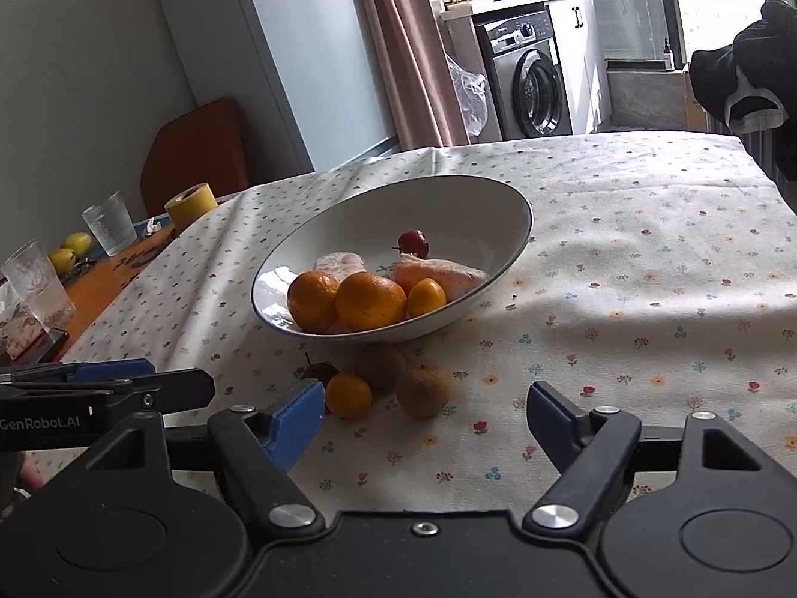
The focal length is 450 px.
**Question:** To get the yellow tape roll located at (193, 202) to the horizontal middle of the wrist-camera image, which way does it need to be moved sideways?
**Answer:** Right.

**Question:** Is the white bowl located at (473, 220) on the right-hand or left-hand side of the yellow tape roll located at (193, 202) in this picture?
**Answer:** Right.

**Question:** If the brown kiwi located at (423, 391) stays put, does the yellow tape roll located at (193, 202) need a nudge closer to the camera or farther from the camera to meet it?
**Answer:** Closer.

